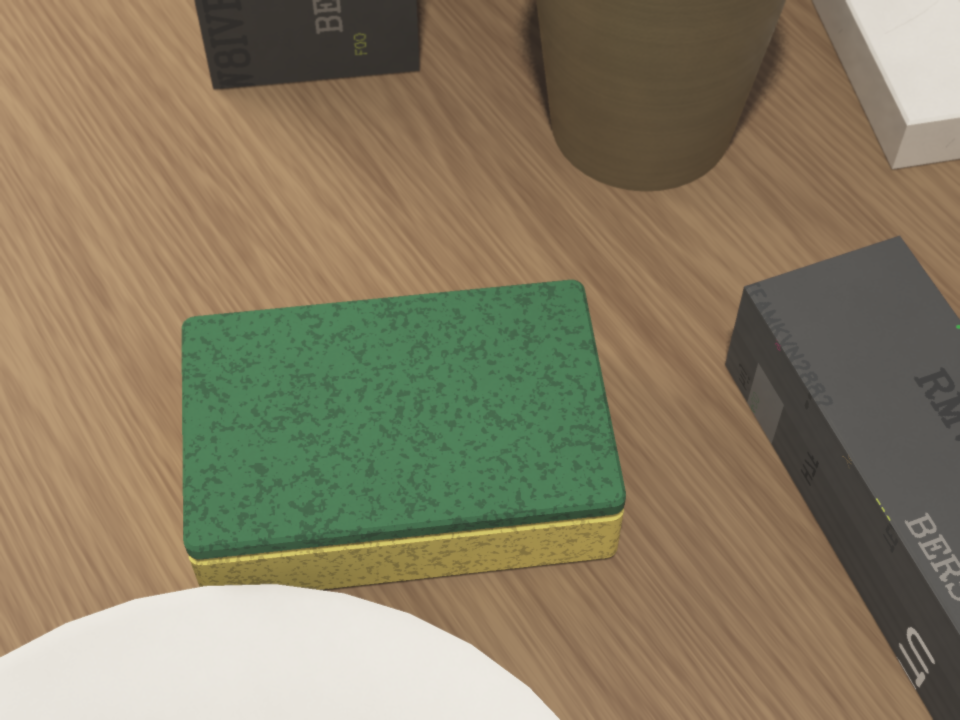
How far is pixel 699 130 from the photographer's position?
16.61 inches

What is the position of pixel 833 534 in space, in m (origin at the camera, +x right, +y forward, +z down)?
(0.090, 0.373, 0.044)

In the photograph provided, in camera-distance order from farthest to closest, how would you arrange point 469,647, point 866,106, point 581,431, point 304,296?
point 866,106
point 304,296
point 581,431
point 469,647

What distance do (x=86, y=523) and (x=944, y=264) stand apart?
25.3 centimetres

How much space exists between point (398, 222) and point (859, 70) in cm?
15.4

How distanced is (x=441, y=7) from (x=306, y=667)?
0.793 feet

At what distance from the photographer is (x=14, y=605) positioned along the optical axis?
0.368 m

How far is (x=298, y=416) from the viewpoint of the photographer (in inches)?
14.34

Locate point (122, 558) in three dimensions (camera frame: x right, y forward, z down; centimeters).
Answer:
(-9.2, 37.6, 5.1)

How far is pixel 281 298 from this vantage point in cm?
42.2

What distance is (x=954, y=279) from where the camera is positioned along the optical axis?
0.426m

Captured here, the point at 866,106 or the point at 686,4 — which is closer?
the point at 686,4

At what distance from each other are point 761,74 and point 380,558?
0.704ft

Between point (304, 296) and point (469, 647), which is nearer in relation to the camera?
point (469, 647)

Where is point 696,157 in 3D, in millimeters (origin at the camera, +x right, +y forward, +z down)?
(64, 435, -60)

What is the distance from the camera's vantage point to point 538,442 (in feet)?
1.181

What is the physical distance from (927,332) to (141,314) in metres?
0.215

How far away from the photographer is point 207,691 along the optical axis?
1.125 feet

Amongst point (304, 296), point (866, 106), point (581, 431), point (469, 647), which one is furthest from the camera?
point (866, 106)

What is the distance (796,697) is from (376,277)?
0.166m

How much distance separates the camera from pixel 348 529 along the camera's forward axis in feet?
1.137

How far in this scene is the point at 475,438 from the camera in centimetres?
36.1

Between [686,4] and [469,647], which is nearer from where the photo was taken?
[469,647]
